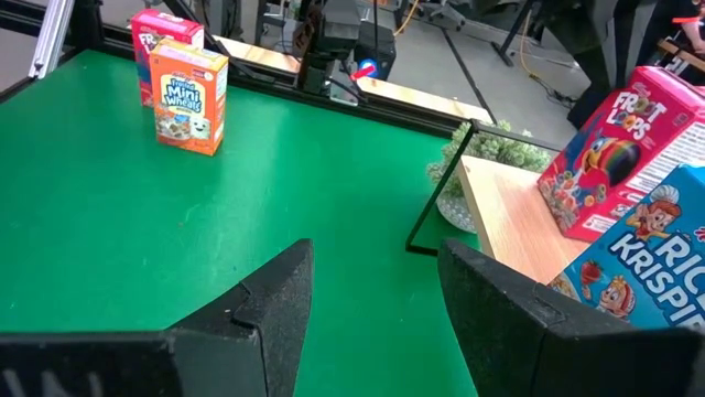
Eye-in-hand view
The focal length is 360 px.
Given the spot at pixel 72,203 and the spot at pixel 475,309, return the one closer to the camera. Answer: The spot at pixel 475,309.
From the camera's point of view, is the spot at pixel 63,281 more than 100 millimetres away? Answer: Yes.
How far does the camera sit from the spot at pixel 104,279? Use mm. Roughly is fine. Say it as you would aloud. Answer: Three hundred fifteen millimetres.
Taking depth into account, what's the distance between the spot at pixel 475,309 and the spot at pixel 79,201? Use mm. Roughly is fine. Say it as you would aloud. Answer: Four hundred twenty millimetres.
